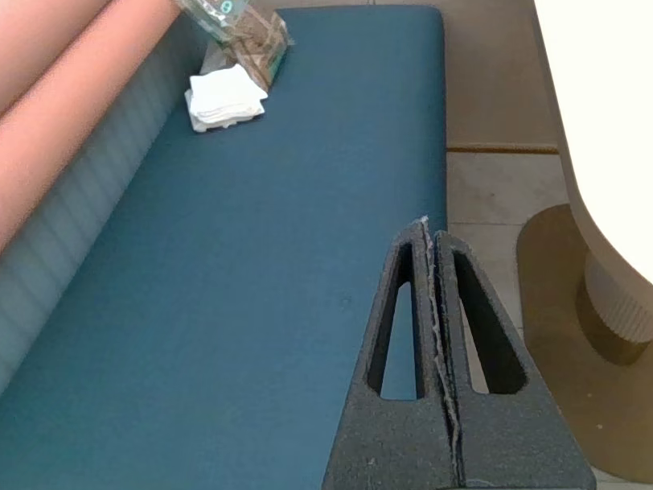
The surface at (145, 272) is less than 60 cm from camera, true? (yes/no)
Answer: no
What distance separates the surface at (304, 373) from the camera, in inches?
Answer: Roughly 25.9 in from the viewpoint.
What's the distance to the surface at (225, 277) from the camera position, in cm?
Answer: I'd say 78.7 cm.
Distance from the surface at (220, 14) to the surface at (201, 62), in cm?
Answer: About 19.3 cm.
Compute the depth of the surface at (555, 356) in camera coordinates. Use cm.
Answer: Estimated at 114.2 cm.
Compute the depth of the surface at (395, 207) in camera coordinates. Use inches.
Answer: The camera is 32.9 in from the surface at (395, 207).
